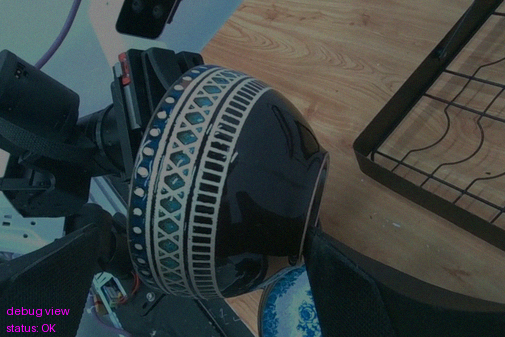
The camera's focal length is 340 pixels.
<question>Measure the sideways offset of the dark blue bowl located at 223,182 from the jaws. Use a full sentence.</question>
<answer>Measured left/right from the fingertips, the dark blue bowl located at 223,182 sits 0.9 centimeters right.</answer>
